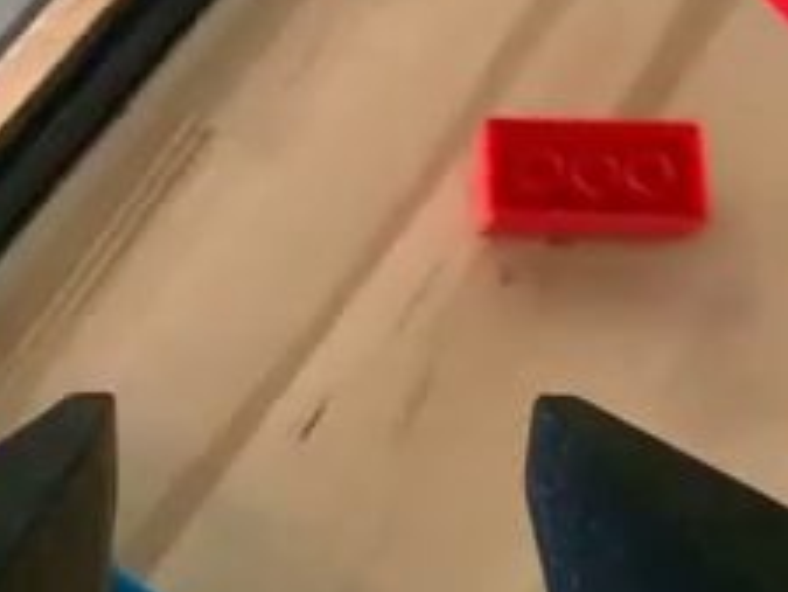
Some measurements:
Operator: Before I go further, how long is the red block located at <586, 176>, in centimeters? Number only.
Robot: 6.7
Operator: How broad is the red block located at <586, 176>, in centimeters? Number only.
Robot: 3.5
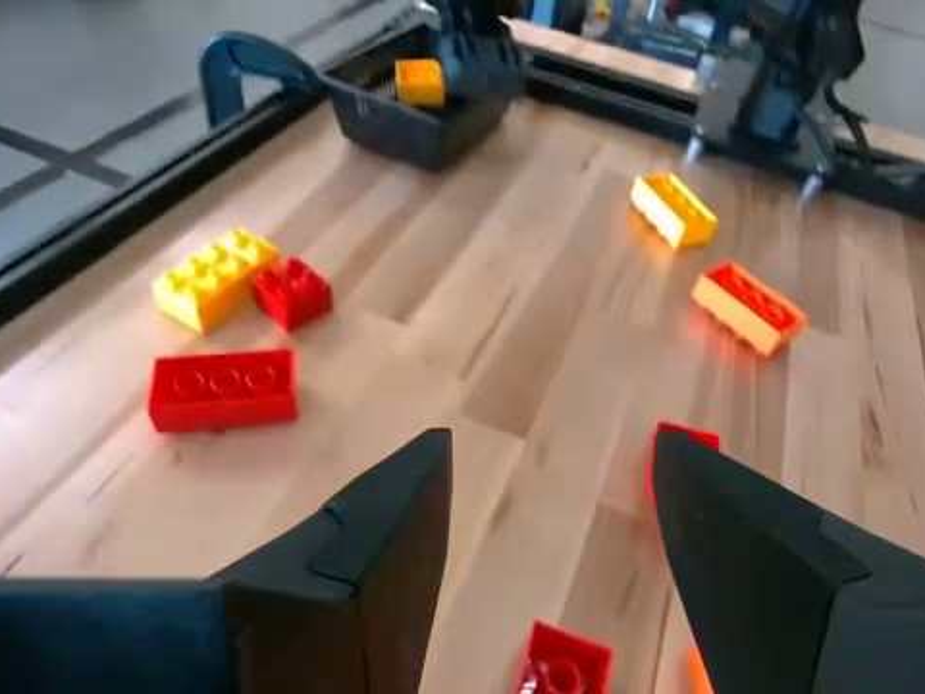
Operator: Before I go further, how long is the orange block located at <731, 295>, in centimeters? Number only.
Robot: 6.9
